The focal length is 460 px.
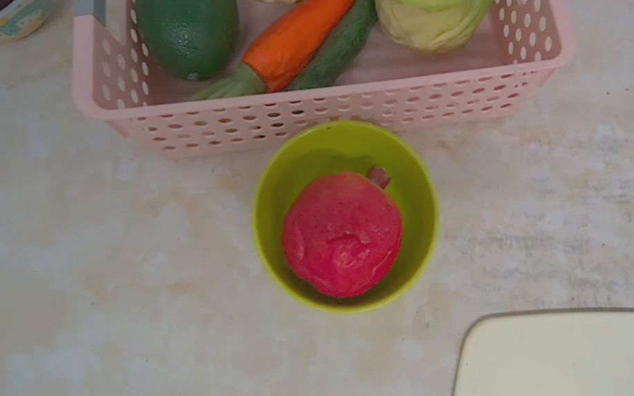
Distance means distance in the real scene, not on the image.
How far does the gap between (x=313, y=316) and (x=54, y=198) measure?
0.620 feet

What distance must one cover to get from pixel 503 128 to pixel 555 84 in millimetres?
59

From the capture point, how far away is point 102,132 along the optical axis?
349 mm

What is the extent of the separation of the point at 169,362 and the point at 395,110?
0.674 feet

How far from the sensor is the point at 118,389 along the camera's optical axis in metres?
0.305

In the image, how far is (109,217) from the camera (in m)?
0.332

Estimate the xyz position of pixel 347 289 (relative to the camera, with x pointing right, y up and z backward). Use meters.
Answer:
(0.019, -0.048, -0.263)

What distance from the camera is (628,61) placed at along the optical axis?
0.340m

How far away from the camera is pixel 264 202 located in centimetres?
28.4

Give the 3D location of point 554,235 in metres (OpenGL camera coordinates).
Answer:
(0.169, -0.026, -0.309)

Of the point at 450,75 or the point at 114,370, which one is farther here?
the point at 114,370

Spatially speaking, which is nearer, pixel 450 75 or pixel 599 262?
pixel 450 75

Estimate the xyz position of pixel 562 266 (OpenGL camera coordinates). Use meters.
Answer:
(0.172, -0.045, -0.304)

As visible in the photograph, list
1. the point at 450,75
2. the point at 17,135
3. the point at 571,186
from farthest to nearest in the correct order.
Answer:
the point at 17,135 → the point at 571,186 → the point at 450,75

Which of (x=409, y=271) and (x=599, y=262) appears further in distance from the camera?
(x=599, y=262)

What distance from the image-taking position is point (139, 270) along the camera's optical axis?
32.3 cm

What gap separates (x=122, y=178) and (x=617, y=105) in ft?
1.218

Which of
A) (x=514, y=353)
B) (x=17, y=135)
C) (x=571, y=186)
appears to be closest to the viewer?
(x=514, y=353)

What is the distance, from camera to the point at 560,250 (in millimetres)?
307

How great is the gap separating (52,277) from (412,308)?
23.2cm

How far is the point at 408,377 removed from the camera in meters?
0.294

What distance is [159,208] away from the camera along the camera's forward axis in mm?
332

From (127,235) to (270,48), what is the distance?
15.1cm
